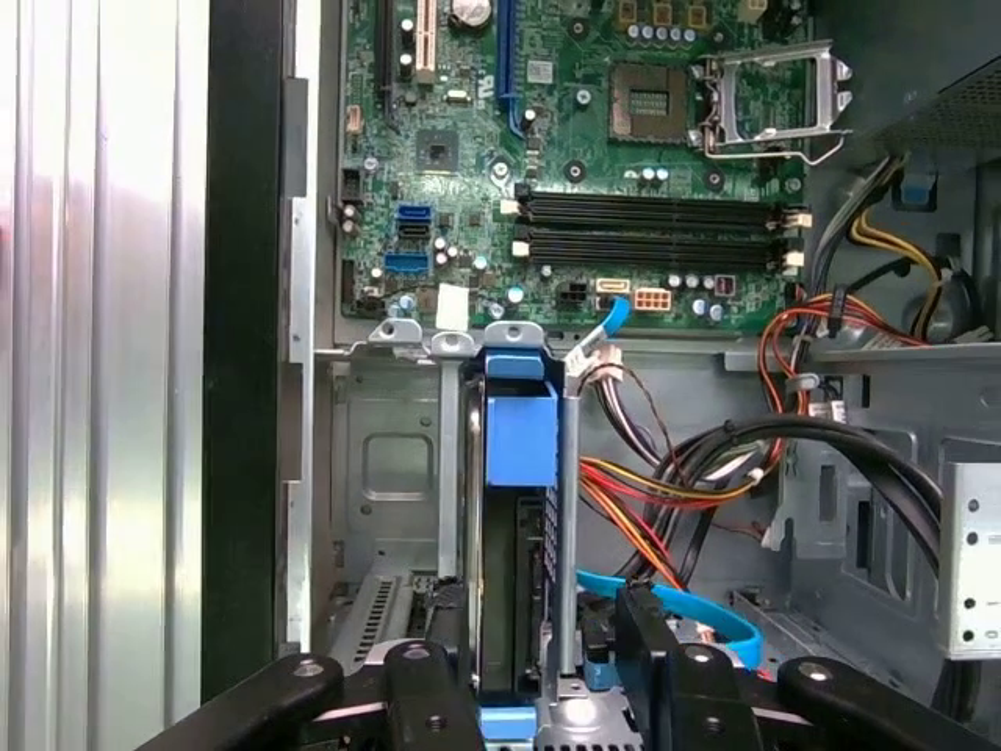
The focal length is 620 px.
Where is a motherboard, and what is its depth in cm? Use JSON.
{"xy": [534, 176], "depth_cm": 32.2}
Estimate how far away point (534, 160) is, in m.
0.32
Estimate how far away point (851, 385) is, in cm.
29.6
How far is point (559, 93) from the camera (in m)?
0.32
